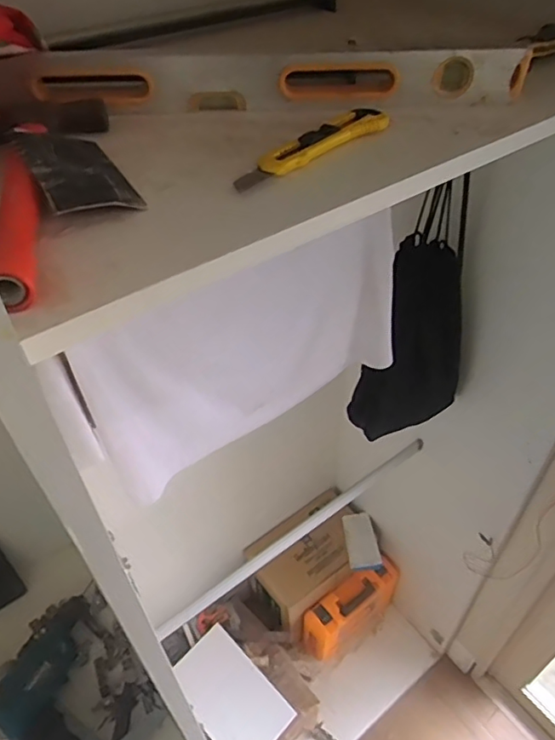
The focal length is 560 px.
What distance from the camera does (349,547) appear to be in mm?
1775

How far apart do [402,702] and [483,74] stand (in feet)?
5.967

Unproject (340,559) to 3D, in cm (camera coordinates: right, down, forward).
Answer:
(19.7, 59.4, 175.4)

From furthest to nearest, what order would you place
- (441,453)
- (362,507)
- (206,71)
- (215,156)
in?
(362,507), (441,453), (206,71), (215,156)

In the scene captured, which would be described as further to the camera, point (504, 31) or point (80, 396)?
point (504, 31)

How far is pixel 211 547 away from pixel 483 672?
3.117 ft

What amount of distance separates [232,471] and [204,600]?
540 mm

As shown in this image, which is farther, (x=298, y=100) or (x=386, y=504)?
(x=386, y=504)

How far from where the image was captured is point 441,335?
3.384ft

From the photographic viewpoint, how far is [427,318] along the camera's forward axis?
100.9cm

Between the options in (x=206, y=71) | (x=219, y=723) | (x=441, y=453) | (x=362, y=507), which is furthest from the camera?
(x=362, y=507)

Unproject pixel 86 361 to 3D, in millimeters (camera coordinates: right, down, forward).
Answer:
(-200, -9, 587)

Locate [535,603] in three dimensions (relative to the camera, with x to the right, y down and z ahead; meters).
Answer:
(0.733, 0.661, 1.576)

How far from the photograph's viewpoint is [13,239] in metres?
0.349

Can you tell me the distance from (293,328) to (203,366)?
0.494 feet

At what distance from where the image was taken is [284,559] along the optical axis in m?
1.686

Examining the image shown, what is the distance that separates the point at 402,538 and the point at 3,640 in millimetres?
1114

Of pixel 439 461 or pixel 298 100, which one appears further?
pixel 439 461

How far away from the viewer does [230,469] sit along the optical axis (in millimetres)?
1787

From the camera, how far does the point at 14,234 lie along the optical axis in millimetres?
354

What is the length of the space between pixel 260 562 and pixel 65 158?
1.266 meters

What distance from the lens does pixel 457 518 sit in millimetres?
1436

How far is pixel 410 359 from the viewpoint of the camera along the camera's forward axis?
104.4 centimetres
